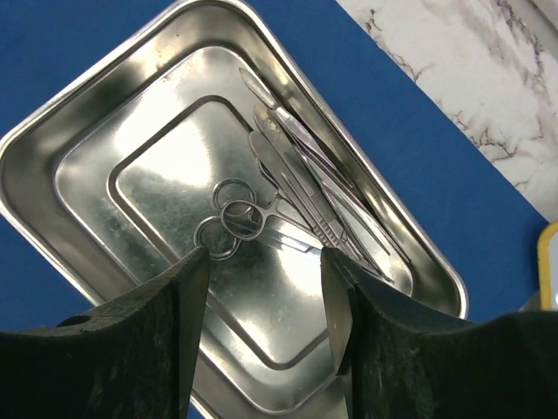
### At what distance from the camera does the blue cloth at (475, 217) appear?
About 24.4 cm.

### does the tray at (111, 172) fall within 7 cm of gripper tips
Nope.

### From the jaws, how far left or right is the blue cloth at (475, 217)?
14.7 cm right.

